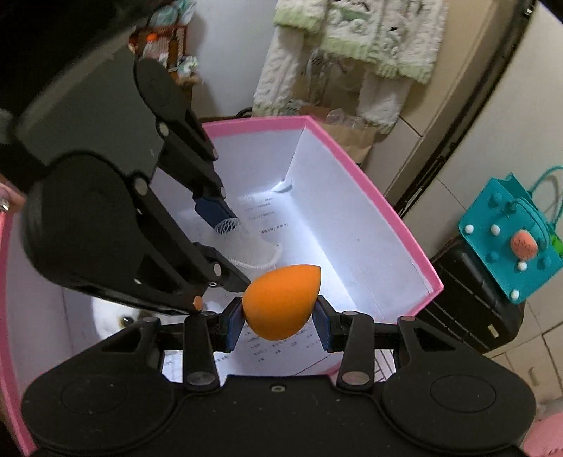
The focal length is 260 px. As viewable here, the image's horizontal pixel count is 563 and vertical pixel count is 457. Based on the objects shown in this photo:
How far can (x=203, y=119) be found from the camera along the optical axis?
1321 millimetres

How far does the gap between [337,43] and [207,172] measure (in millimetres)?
708

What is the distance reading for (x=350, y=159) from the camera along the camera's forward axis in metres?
0.218

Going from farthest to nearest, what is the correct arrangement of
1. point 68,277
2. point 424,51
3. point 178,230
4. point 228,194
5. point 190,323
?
point 424,51 → point 228,194 → point 178,230 → point 190,323 → point 68,277

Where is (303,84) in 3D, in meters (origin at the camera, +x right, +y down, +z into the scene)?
(0.134, -0.800, 1.133)

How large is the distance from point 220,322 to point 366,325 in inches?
2.34

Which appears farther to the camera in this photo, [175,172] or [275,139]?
[275,139]

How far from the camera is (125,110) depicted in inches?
3.38

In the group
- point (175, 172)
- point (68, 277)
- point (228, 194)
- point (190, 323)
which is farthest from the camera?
point (228, 194)

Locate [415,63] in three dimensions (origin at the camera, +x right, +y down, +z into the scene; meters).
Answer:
(0.452, -0.591, 0.614)

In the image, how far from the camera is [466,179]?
67.4 cm

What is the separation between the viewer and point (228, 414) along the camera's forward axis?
4.6 cm

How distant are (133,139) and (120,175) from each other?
0.018 metres

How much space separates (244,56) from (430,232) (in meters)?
1.204

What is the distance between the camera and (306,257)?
285 millimetres

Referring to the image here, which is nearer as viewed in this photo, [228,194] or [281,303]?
[281,303]

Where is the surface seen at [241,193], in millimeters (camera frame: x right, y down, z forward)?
(-41, -60, 302)

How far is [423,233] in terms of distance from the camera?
2.940 ft

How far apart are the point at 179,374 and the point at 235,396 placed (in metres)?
0.173

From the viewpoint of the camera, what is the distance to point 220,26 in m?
0.903

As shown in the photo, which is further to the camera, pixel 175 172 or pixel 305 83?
pixel 305 83

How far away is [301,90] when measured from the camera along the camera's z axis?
1138 millimetres

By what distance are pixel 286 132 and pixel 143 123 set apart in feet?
0.585
